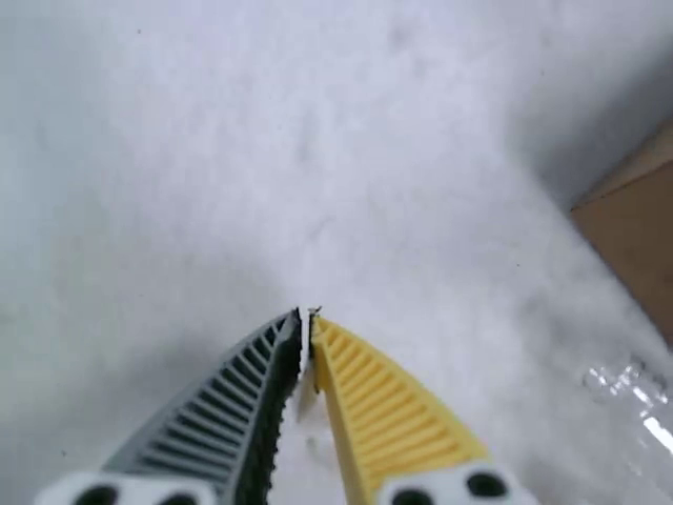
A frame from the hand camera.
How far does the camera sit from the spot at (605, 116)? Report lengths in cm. Approximately 18.0 cm.
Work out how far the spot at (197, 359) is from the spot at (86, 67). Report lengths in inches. Around 4.2 in.
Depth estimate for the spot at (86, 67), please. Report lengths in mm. I'd say 165 mm.
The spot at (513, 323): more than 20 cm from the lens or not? No
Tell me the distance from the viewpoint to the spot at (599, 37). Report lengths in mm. It's roughly 186 mm from the lens.
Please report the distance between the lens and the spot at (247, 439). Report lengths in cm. 8.7 cm from the camera.
